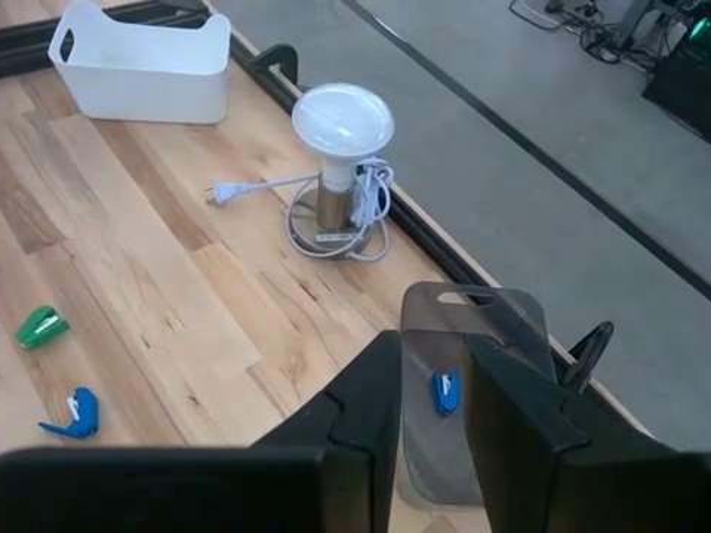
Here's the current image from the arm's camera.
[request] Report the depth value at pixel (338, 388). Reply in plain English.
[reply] From the lens, pixel (338, 388) is about 0.08 metres away.
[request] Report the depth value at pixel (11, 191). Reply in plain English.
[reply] From the lens, pixel (11, 191) is about 0.56 metres away.
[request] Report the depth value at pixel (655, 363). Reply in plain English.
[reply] From the lens, pixel (655, 363) is about 1.52 metres away.
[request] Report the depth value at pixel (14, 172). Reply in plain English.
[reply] From the lens, pixel (14, 172) is about 0.57 metres away.
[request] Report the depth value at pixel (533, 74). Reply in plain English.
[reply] From the lens, pixel (533, 74) is about 2.46 metres away.
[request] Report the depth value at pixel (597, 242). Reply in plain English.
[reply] From the lens, pixel (597, 242) is about 1.81 metres away.
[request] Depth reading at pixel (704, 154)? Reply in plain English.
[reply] From the look of it, pixel (704, 154) is 2.23 metres from the camera.
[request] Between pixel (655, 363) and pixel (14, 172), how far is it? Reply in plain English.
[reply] The vector from pixel (14, 172) to pixel (655, 363) has a length of 1.72 metres.
